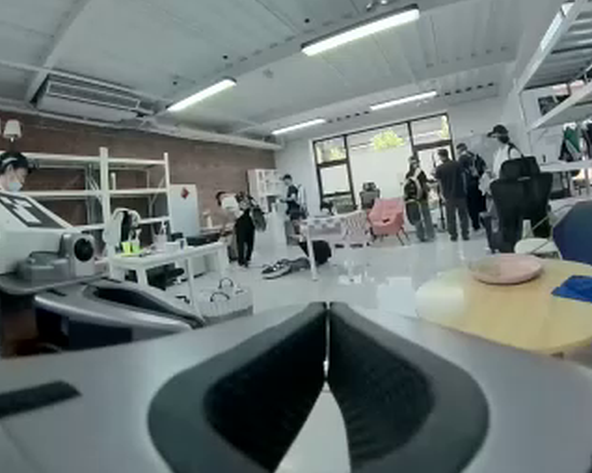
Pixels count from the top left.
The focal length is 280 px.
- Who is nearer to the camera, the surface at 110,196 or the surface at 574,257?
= surface at 574,257
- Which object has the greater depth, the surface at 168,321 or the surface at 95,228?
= surface at 95,228
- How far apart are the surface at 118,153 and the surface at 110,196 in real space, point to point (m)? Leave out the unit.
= 0.88
